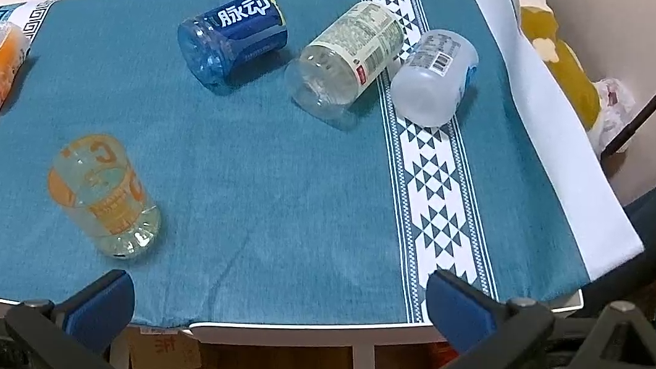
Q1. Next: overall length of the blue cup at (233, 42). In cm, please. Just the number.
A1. 10.1

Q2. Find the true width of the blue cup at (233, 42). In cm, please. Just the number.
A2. 5.9

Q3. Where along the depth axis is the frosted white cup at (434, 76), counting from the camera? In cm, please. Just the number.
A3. 35.0

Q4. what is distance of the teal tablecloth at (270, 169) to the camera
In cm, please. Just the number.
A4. 37.4

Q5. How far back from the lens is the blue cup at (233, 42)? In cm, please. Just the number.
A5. 38.9

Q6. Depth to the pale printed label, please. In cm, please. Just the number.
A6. 36.1

